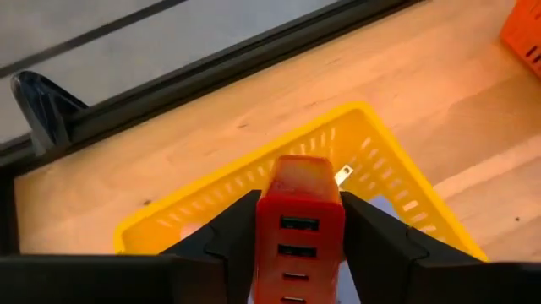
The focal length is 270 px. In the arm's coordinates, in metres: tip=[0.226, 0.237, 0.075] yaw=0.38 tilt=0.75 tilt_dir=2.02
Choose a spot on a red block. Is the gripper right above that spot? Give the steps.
Red block: at (298, 221)
Spot straight below the gripper: (298, 202)
Offset right in the picture ≈ -0.001 m
Offset up in the picture ≈ -0.013 m
Picture right, in the arm's axes = (cos(yaw), sin(yaw)) = (cos(0.38), sin(0.38)) = (0.929, 0.371)
Picture up, in the arm's axes = (-sin(yaw), cos(yaw)) = (-0.371, 0.929)
Move = offset right * picture right + offset up * picture up = -0.001 * (0.929, 0.371) + (-0.013) * (-0.371, 0.929) = (0.004, -0.012) m
New position = tip + move = (0.226, 0.237) + (0.004, -0.012) = (0.230, 0.225) m
Length of the move = sqrt(0.004^2 + (-0.012)^2) = 0.013 m
Lined up (within 0.02 m)? 0.013 < 0.02, so yes
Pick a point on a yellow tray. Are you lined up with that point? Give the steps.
Yellow tray: at (384, 169)
Spot straight below the gripper: (298, 202)
Offset right in the picture ≈ 0.051 m
Offset up in the picture ≈ 0.028 m
Picture right, in the arm's axes = (cos(yaw), sin(yaw)) = (cos(0.38), sin(0.38)) = (0.929, 0.371)
Picture up, in the arm's axes = (-sin(yaw), cos(yaw)) = (-0.371, 0.929)
Move = offset right * picture right + offset up * picture up = 0.051 * (0.929, 0.371) + 0.028 * (-0.371, 0.929) = (0.037, 0.045) m
New position = tip + move = (0.226, 0.237) + (0.037, 0.045) = (0.263, 0.282) m
Length of the move = sqrt(0.037^2 + 0.045^2) = 0.058 m
Lined up (within 0.02 m)? 0.058 >= 0.02, so no
